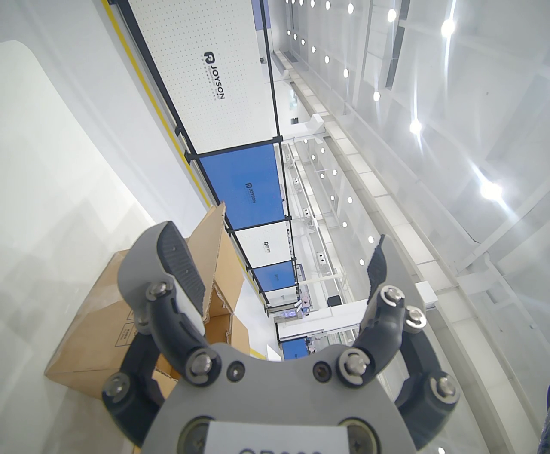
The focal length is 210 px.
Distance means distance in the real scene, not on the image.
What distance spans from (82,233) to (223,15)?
83.50 inches

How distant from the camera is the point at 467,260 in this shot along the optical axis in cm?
655.2

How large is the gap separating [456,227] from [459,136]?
2939 mm

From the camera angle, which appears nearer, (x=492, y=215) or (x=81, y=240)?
(x=81, y=240)

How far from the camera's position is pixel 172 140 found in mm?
2158

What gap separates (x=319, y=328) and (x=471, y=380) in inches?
193.90

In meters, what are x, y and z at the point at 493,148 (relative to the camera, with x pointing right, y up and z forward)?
(5.860, 2.156, 5.176)

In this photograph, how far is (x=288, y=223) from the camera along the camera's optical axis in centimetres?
368.2

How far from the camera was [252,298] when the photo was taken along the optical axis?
15.991 feet

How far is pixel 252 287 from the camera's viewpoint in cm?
497.7

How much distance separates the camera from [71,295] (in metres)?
0.31

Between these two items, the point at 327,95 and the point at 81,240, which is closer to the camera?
the point at 81,240

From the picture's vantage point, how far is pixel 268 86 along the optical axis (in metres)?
2.13

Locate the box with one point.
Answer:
[98, 327]

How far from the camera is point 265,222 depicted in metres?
3.57

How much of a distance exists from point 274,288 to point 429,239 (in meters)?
6.14

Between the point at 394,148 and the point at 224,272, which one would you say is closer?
the point at 224,272

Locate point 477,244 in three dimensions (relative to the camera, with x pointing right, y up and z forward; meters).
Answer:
(6.189, -0.560, 6.146)
